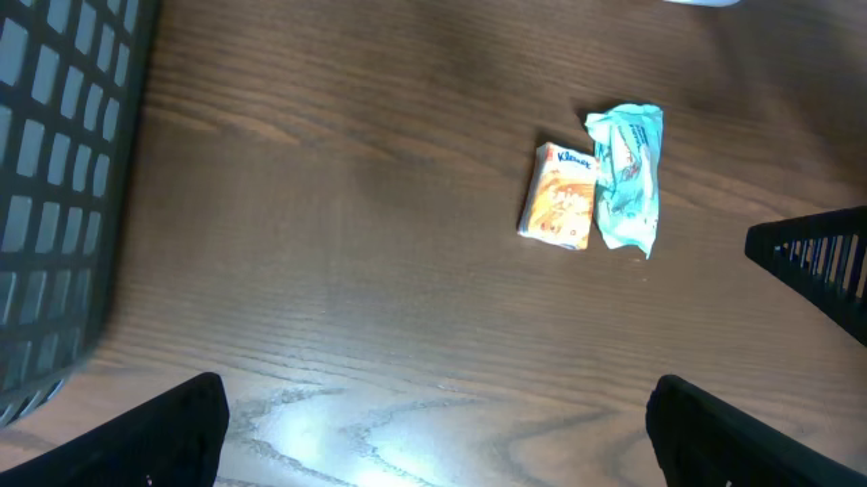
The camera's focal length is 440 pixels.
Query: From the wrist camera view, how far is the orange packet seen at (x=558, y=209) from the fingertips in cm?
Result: roughly 26.2 cm
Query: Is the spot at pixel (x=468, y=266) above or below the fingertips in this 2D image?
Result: above
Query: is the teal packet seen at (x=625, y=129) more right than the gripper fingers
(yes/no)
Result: yes
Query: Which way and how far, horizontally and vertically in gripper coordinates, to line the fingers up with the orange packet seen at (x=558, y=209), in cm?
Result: right: 9.2 cm, down: 5.1 cm
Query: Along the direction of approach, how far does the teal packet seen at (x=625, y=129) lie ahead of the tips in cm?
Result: roughly 27.2 cm
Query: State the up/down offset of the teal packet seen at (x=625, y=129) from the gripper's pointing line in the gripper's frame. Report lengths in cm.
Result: up: 0.3 cm
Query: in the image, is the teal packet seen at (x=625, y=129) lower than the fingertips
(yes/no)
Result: no
